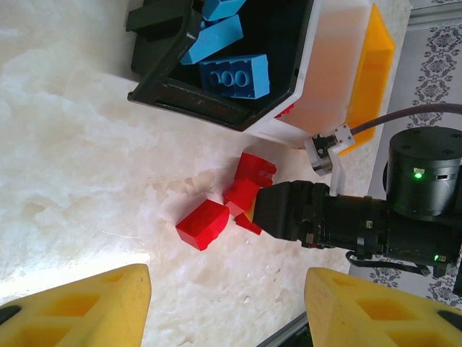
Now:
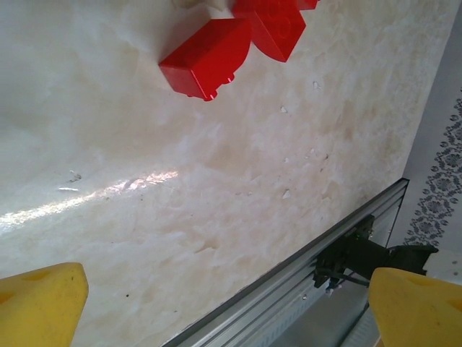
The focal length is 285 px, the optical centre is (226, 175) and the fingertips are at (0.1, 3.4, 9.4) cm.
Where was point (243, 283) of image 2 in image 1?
out of view
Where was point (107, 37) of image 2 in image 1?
[153, 217]
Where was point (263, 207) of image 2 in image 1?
[229, 310]
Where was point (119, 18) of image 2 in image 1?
[160, 207]
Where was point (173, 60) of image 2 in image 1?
[184, 226]
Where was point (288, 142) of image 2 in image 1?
[249, 262]
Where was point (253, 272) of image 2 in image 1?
out of view
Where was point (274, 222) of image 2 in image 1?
[236, 322]
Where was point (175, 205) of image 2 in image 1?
[170, 310]
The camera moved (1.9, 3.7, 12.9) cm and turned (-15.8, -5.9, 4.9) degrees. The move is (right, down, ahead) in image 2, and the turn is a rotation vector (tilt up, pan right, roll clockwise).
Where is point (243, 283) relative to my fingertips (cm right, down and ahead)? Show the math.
In image 1: out of view, so can't triangulate
Depth: about 31.3 cm
Right of the camera = (x - centre x) * depth / focal length = (243 - 226) * 31.3 / 285 = 1.9 cm
Down from the camera = (y - centre y) * depth / focal length = (283 - 175) * 31.3 / 285 = 11.9 cm
From the fingertips = (right, down, depth) - fingertips = (1.9, 11.9, 31.3) - (0.1, 3.4, 9.4) = (1.8, 8.5, 21.9) cm
Would closing now pinch that exact spot? no
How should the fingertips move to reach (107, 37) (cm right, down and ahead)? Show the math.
In image 1: (153, 217)
Lens distortion: small
Corrected for the turn = (153, 217) rotated by (15.8, 5.9, -4.9) degrees = (184, 143)
Parallax in y = 143 - 37 = 106 px
Pixels from centre = 143 - 175 = -32 px
Depth = (focal length * move down - pixels from centre * move ahead) / parallax = (285 * 3.7 - (-32) * 12.9) / 106 = (1054.5 - (-412.8)) / 106 = 1467.3 / 106 = 13.8 cm
Right of the camera = (x - centre x) * depth / focal length = (107 - 226) * 13.8 / 285 = -5.8 cm
Down from the camera = (y - centre y) * depth / focal length = (37 - 175) * 13.8 / 285 = -6.7 cm
From the fingertips = (right, down, depth) - fingertips = (-5.8, -6.7, 13.8) - (0.1, 3.4, 9.4) = (-5.9, -10.1, 4.4) cm
Would closing now pinch that exact spot? no
